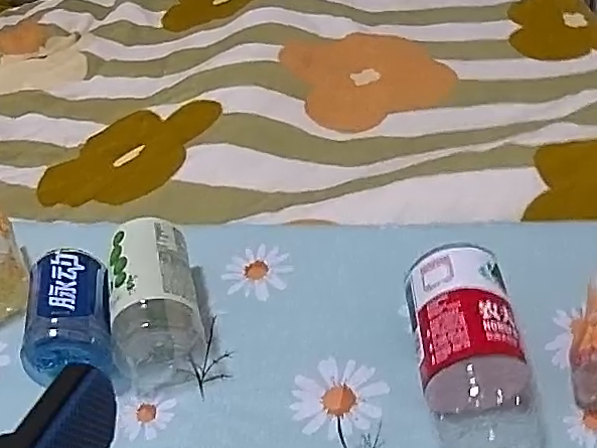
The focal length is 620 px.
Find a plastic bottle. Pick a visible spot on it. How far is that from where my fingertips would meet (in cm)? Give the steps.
Where the fingertips would meet: at (372, 367), depth ≈ 12.9 cm
Plastic bottle: at (474, 362), depth ≈ 33.2 cm
Ahead = object depth − fingertip depth = 33.2 − 12.9 = 20.3 cm
Right of the fingertips ≈ 5.9 cm
Down from the fingertips ≈ 5.6 cm
Straight-line distance = √(ahead² + right² + down²) = √(20.3² + 5.9² + 5.6²) = 21.9 cm
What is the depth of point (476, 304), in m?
0.360
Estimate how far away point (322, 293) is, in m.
0.450
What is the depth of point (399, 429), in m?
0.364
